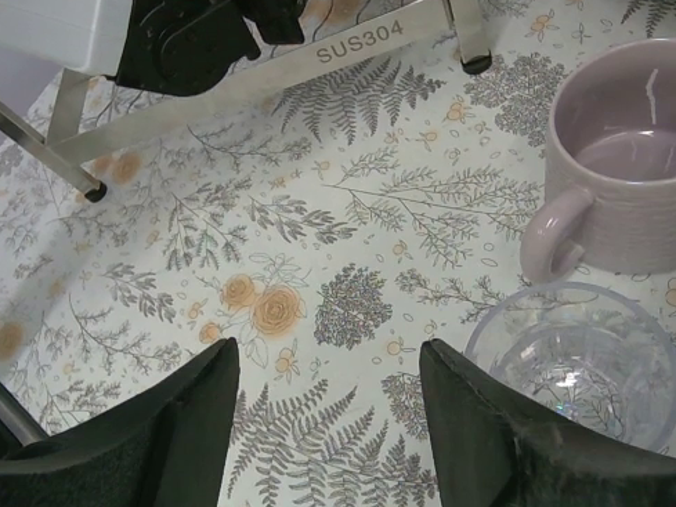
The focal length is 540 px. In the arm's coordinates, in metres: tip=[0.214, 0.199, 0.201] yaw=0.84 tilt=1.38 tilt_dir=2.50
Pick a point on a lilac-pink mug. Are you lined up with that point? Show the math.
Lilac-pink mug: at (657, 119)
Going straight down, the gripper lands at: (470, 462)
Gap right in the picture ≈ 0.135 m
Gap up in the picture ≈ 0.172 m
Picture right, in the arm's axes = (cos(yaw), sin(yaw)) = (cos(0.84), sin(0.84)) = (0.667, 0.745)
Picture up, in the arm's axes = (-sin(yaw), cos(yaw)) = (-0.745, 0.667)
Move = gap right × picture right + gap up × picture up = 0.135 × (0.667, 0.745) + 0.172 × (-0.745, 0.667) = (-0.038, 0.215) m
New position = tip + move = (0.214, 0.199) + (-0.038, 0.215) = (0.176, 0.414) m
Length of the move = √((-0.038)² + 0.215²) = 0.218 m
Lined up (within 0.02 m)? 0.218 ≥ 0.02, so no
